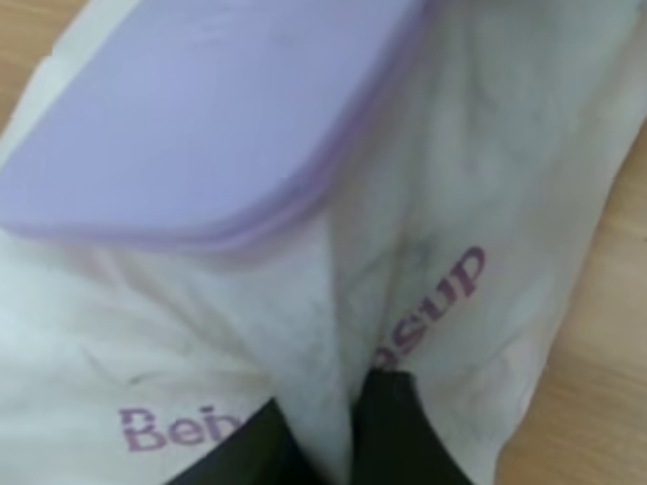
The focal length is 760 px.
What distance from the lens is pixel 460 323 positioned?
135mm

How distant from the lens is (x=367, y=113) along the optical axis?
0.11m

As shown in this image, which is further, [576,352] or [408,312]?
[576,352]

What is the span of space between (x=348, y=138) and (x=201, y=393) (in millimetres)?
50

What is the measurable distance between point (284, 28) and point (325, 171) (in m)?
0.03

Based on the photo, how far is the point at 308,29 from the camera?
11.7 centimetres

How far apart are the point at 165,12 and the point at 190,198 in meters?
0.05

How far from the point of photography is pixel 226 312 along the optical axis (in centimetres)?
11.3

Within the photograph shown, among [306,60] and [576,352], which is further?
[576,352]

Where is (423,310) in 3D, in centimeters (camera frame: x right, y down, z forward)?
(1.7, 1.2, 12.8)

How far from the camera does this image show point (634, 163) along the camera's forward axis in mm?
198

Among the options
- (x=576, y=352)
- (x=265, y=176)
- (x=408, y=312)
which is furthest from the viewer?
(x=576, y=352)

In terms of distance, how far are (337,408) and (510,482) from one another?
0.07 meters

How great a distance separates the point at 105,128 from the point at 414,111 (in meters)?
0.05

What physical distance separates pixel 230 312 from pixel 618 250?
4.62 inches

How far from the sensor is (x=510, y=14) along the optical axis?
0.13 metres

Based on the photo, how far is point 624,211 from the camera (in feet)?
0.63

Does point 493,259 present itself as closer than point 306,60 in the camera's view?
No

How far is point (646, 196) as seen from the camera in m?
0.19

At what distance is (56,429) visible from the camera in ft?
0.46

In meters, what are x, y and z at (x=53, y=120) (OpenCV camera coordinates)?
(-0.043, -0.020, 0.131)

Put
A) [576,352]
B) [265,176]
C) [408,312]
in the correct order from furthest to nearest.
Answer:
[576,352]
[408,312]
[265,176]

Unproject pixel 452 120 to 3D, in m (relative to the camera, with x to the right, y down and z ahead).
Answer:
(0.022, -0.020, 0.124)
